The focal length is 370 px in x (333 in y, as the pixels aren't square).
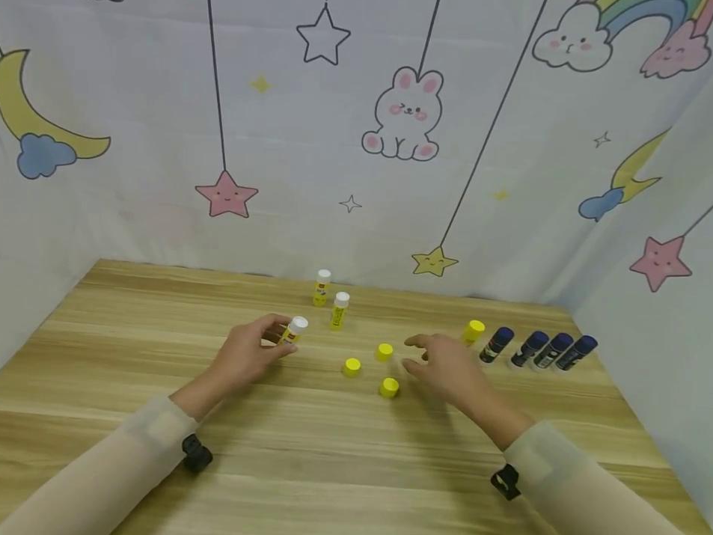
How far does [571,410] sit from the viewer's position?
2.094 ft

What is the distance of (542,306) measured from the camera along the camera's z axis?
2.734 ft

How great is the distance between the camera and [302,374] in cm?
58.5

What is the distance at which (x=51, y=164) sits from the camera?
553 millimetres

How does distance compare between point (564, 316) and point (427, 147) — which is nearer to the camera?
point (427, 147)

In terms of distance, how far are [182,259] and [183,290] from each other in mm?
77

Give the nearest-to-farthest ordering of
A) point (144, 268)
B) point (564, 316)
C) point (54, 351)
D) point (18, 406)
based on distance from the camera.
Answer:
point (18, 406) → point (54, 351) → point (144, 268) → point (564, 316)

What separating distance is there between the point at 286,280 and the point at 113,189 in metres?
0.36

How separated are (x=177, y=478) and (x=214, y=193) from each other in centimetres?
47.1

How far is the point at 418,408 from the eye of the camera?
1.908 ft

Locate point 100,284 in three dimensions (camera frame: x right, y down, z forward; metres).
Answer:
(-0.487, 0.036, 0.654)

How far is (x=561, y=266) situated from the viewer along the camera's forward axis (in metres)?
0.76

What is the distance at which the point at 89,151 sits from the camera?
563 mm

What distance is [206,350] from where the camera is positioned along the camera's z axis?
0.59 meters

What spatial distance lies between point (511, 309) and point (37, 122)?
93.2 centimetres

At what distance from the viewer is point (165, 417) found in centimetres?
37.7

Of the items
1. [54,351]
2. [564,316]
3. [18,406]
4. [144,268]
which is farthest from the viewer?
[564,316]

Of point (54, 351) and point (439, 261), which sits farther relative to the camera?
point (439, 261)

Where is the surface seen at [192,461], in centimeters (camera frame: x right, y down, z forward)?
(-19.8, 26.0, 42.6)

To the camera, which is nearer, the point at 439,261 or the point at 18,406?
the point at 18,406

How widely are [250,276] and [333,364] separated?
0.906 ft

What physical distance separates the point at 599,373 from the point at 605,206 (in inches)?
13.15

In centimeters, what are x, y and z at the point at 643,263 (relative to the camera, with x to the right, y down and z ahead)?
(47.7, -0.8, 66.4)
